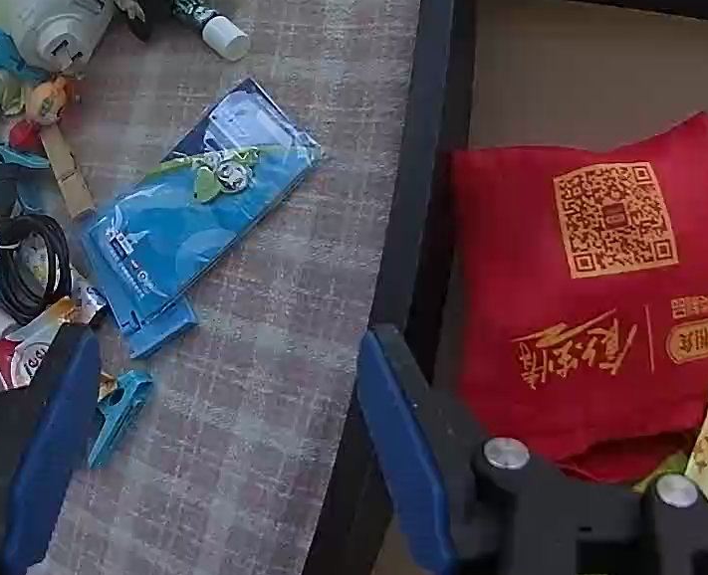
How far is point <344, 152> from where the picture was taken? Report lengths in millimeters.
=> 254 mm
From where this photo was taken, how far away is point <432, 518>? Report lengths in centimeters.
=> 8.0 cm
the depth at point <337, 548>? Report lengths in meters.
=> 0.193 m
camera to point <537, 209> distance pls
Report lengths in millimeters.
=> 191 mm
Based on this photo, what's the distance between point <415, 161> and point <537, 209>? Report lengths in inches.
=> 1.7 in
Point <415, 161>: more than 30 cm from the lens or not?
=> no
